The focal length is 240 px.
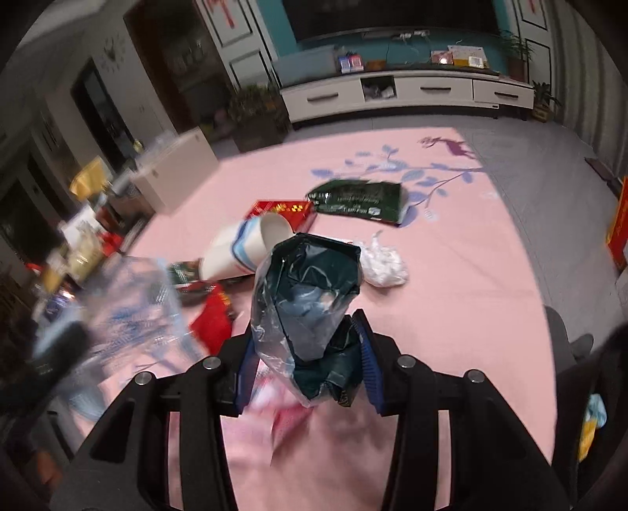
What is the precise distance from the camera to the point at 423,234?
244 millimetres

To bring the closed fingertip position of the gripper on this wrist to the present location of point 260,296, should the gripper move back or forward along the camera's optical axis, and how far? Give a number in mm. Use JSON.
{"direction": "back", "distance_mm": 27}

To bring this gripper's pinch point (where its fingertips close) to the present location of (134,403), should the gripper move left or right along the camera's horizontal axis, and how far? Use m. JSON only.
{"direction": "left", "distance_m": 0.056}

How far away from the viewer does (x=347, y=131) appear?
1.466 meters

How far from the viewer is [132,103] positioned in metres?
1.898

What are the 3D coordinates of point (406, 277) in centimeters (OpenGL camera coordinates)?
(9.0, -2.1, -21.6)

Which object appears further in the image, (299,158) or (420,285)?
(299,158)

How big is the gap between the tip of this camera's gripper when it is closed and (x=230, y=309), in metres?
0.108

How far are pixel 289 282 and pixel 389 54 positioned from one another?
200.5cm

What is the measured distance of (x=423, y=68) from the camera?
3.830 feet

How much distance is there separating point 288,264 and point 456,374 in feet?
0.512

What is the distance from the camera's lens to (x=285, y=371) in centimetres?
9.2

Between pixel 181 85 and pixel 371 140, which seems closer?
pixel 371 140

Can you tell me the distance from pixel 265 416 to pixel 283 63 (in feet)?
6.551

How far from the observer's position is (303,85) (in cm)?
142.9

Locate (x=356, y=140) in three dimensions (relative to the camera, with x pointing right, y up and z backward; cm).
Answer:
(9.0, 22.7, -43.4)

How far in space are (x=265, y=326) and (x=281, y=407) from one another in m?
0.092

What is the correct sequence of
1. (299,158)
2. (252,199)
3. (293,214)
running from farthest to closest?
1. (299,158)
2. (252,199)
3. (293,214)

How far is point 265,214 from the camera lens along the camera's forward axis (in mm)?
218

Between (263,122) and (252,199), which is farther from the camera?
(263,122)

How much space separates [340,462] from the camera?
0.127m

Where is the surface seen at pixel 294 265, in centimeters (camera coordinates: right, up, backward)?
(-0.7, -0.5, -10.3)

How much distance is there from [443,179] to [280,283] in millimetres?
301

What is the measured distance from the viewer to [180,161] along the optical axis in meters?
0.447

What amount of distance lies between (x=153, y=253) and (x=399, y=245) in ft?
1.344

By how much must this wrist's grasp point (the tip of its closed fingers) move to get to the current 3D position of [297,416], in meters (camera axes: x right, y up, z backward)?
(-0.012, -0.083, -0.021)

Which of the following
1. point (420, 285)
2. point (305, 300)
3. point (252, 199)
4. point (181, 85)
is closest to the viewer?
point (305, 300)
